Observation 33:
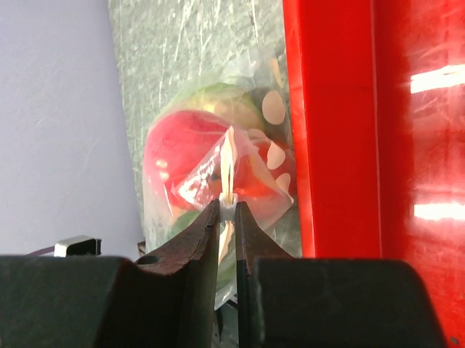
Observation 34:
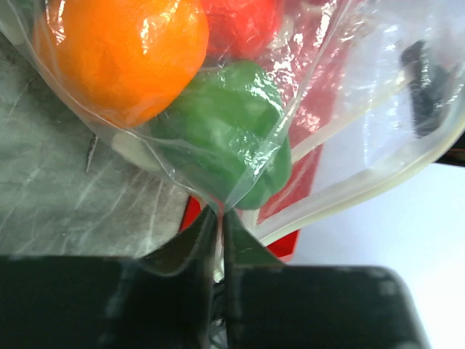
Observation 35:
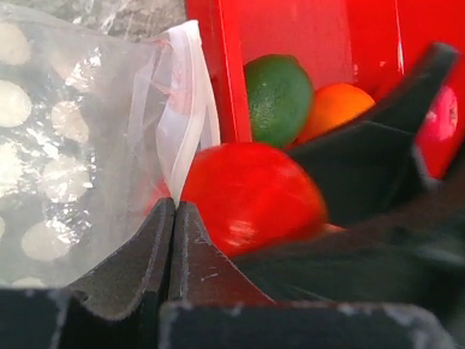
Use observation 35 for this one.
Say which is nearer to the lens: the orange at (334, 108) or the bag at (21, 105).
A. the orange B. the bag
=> B.
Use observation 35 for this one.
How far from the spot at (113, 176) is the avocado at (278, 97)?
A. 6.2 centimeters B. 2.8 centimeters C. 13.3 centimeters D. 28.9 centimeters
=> C.
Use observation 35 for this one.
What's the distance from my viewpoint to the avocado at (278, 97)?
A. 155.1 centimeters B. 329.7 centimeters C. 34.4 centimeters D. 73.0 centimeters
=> C.
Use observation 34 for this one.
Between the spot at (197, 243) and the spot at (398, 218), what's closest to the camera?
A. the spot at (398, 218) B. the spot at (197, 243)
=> B.
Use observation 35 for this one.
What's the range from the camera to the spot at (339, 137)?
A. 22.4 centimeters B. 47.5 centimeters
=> A.
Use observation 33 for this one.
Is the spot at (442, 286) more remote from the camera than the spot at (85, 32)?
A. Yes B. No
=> B.
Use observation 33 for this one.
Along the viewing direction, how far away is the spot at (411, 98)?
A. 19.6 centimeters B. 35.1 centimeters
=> A.
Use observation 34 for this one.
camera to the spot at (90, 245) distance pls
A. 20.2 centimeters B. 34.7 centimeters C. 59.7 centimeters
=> A.
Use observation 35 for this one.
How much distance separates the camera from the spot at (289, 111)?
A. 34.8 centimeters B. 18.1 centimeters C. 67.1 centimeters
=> A.
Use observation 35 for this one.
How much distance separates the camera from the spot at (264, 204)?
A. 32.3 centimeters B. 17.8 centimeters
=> B.
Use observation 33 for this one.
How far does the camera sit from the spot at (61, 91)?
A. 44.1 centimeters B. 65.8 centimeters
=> B.
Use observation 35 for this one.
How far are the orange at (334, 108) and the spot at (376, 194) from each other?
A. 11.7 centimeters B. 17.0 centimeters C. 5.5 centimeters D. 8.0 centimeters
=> B.
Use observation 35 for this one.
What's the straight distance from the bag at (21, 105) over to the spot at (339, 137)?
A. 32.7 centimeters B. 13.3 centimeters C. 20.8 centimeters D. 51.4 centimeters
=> C.
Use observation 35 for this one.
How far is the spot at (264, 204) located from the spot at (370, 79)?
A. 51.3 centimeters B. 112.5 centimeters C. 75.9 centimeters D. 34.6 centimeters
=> D.
